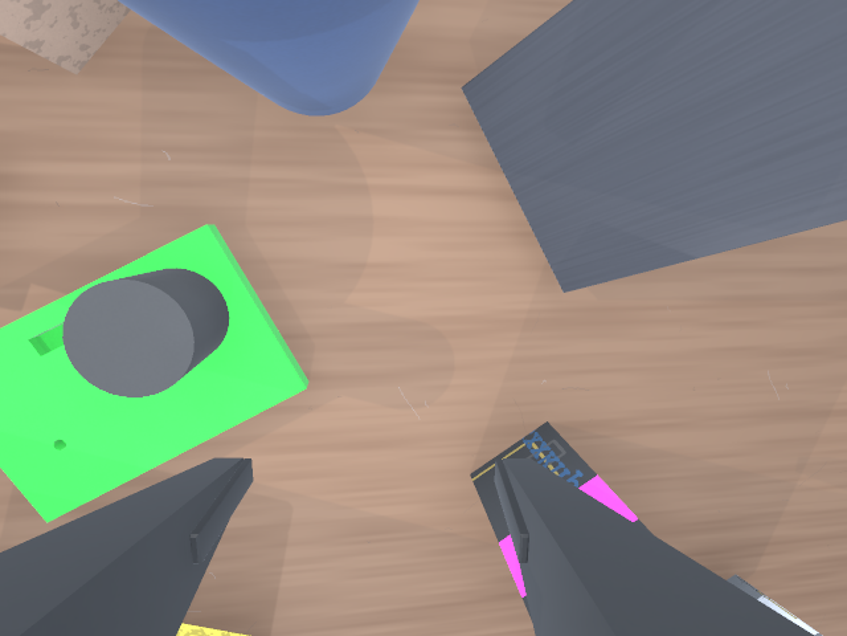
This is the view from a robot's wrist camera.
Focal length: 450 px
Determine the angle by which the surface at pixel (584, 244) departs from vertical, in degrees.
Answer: 41
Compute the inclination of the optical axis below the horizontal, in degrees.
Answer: 76
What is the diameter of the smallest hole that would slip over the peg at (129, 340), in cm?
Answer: 3.3
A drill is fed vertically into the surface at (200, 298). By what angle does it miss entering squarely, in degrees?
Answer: 90
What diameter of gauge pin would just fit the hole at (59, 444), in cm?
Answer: 0.4
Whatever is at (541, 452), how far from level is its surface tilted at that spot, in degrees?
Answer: 90
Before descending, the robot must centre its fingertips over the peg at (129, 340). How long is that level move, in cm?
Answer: 7.2
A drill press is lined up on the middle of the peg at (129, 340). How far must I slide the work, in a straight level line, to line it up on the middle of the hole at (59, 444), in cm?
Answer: 6.4
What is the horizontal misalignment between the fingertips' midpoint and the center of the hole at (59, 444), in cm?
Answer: 11.1
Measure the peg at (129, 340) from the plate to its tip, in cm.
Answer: 3.3
